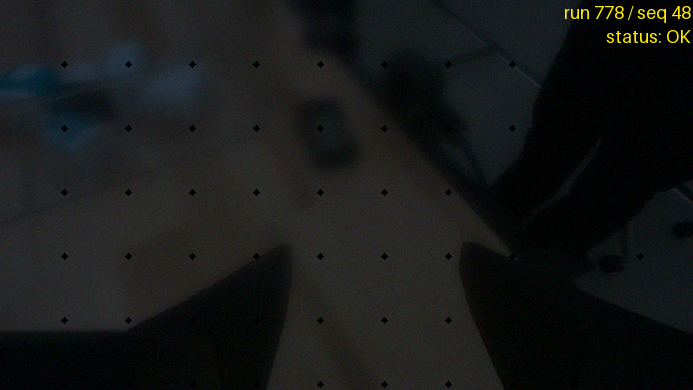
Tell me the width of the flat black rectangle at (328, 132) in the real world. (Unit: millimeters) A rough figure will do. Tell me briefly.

About 36 millimetres across.

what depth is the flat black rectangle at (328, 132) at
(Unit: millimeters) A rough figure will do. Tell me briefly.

That's 303 millimetres.

